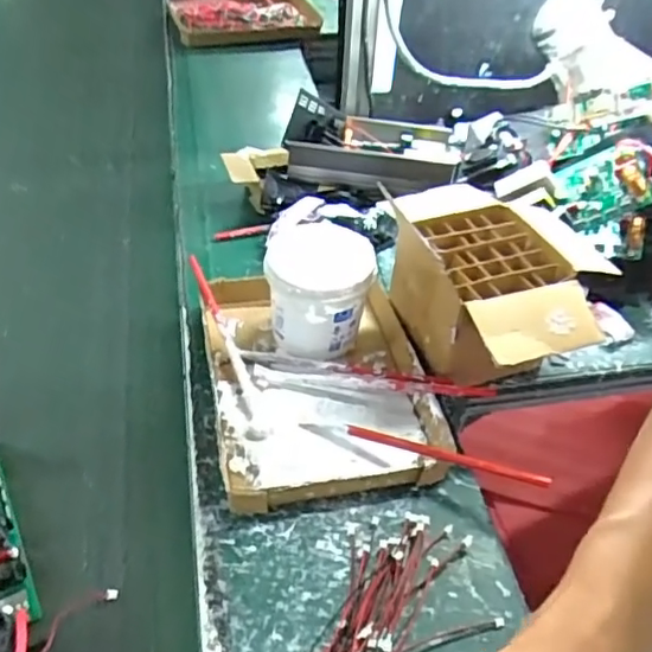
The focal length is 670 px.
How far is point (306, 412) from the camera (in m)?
0.756
